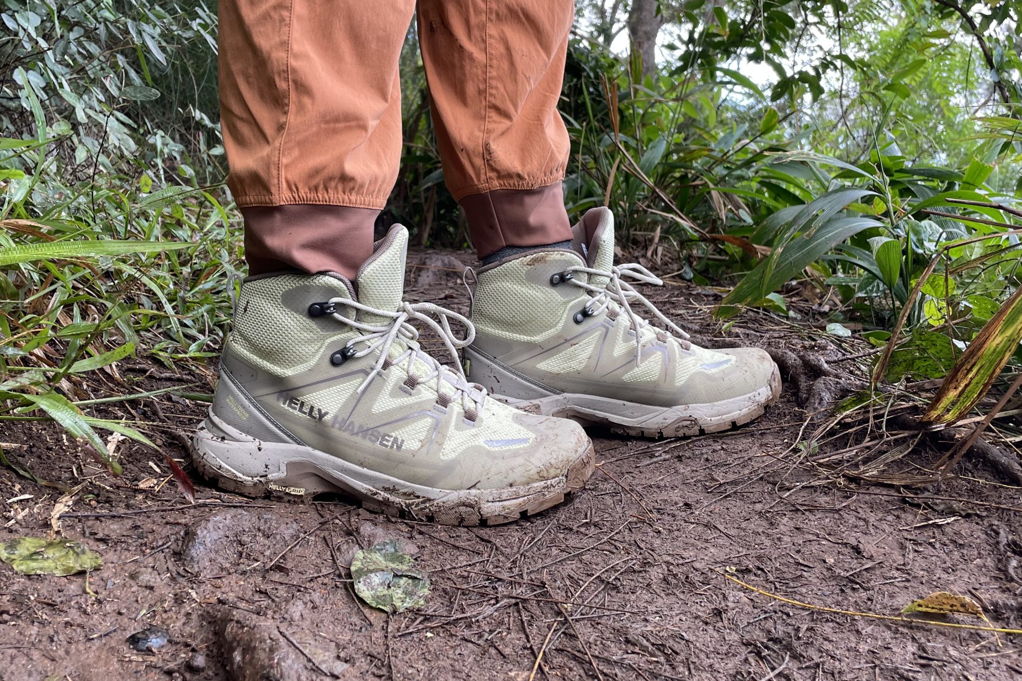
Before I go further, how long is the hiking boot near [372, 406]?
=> 26.8 cm
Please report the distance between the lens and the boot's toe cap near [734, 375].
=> 92.1 cm
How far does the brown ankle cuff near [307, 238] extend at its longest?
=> 8.5 cm
